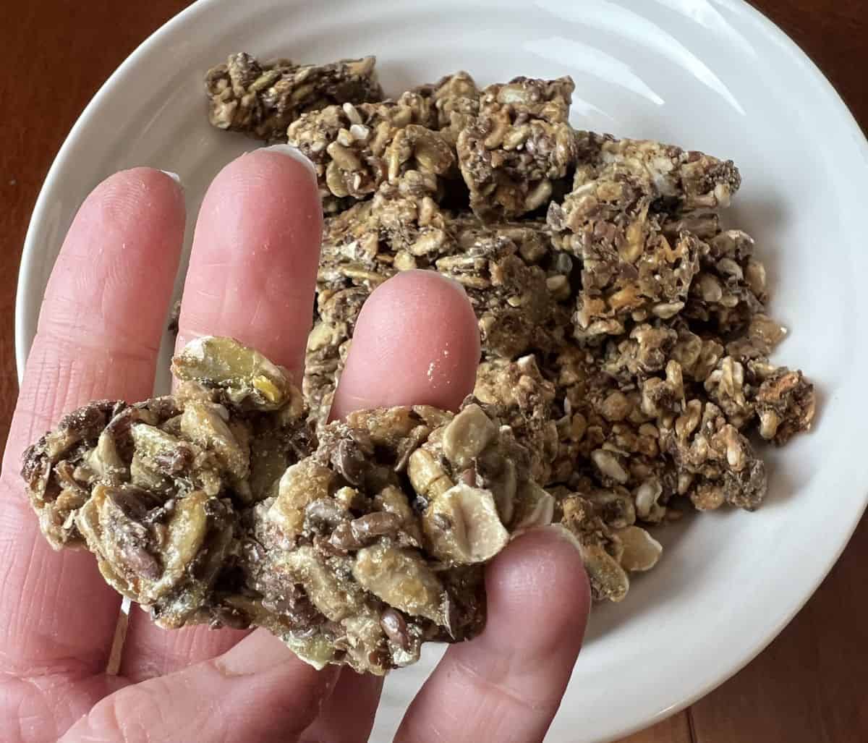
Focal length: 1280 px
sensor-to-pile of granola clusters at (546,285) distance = 0.240 meters
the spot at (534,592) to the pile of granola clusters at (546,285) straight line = 0.081 meters
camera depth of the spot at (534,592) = 0.174 meters
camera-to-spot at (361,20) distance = 0.269 meters
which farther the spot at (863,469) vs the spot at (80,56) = The spot at (80,56)
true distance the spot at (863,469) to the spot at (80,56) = 0.197 meters
